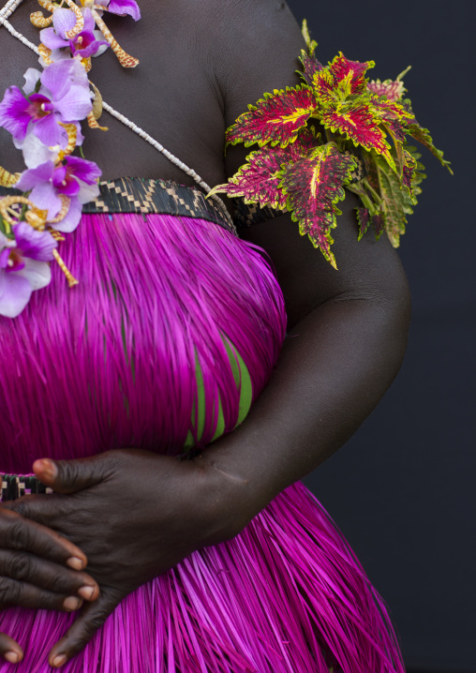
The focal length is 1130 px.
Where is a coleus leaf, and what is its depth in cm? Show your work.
Location: (318, 193)
Edge pixels: (315, 246), (320, 145)
Apparent span = sqrt((320 - 315)**2 + (246 - 145)**2) = 101 px
True span ~ 7.1 cm
Distance from the camera = focal length * true span / apparent span = 1130 * 7.1 / 101 = 79.4 cm
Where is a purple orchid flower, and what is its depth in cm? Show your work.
Location: (65, 184)
Edge pixels: (18, 188), (96, 185)
Apparent span = sqrt((96 - 18)**2 + (188 - 185)**2) = 78 px
True span ~ 5.0 cm
Distance from the camera = focal length * true span / apparent span = 1130 * 5.0 / 78 = 72.4 cm
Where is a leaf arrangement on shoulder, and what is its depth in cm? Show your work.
Location: (333, 150)
Edge pixels: (228, 139), (447, 161)
Apparent span = sqrt((447 - 228)**2 + (161 - 139)**2) = 220 px
True span ~ 15.9 cm
Distance from the camera = focal length * true span / apparent span = 1130 * 15.9 / 220 = 81.7 cm
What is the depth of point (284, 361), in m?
0.822
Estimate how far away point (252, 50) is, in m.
0.815
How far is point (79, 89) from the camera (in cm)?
74.3
